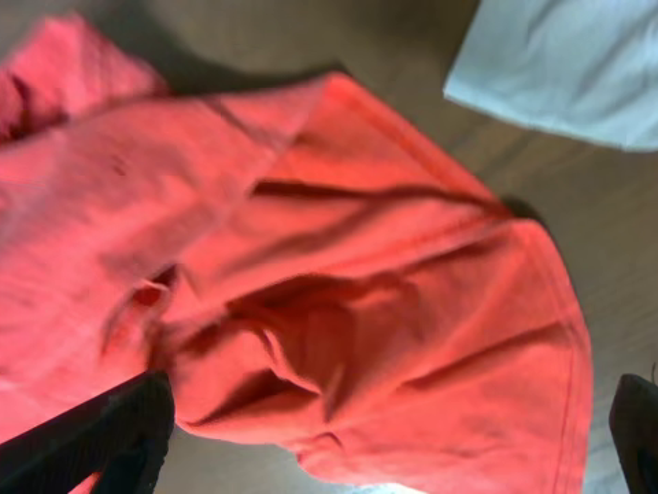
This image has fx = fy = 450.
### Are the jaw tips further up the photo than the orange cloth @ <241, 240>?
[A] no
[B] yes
A

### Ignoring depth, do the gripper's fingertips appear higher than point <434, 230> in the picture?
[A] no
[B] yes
A

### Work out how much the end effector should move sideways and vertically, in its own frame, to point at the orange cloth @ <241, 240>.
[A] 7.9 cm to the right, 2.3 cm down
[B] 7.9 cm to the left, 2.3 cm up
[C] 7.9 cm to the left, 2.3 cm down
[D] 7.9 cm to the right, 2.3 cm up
C

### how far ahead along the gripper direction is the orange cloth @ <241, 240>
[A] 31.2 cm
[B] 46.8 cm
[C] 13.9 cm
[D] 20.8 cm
C

